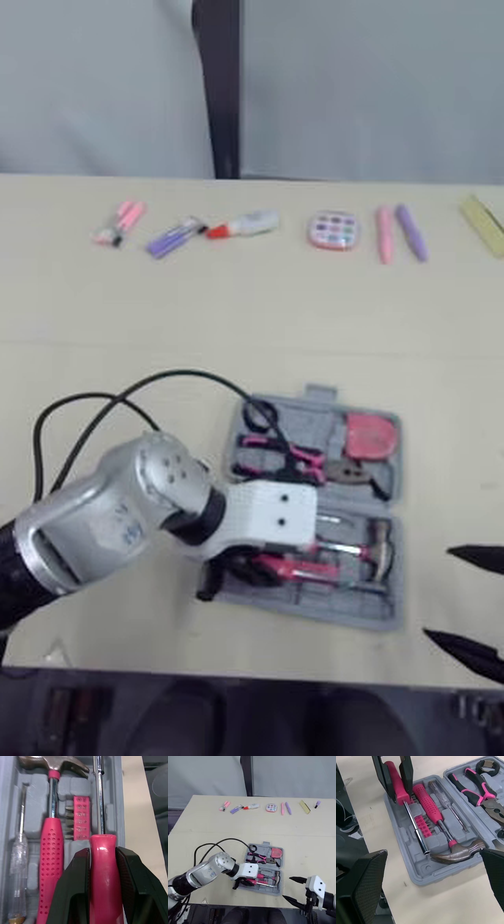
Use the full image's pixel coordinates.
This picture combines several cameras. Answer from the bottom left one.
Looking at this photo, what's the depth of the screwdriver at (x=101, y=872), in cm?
8.2

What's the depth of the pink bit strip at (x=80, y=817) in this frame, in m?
0.137

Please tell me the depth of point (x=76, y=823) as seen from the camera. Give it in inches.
5.3

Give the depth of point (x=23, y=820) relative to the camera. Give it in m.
0.139

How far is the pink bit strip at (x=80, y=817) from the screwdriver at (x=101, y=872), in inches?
2.8

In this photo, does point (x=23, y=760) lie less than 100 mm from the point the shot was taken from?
no

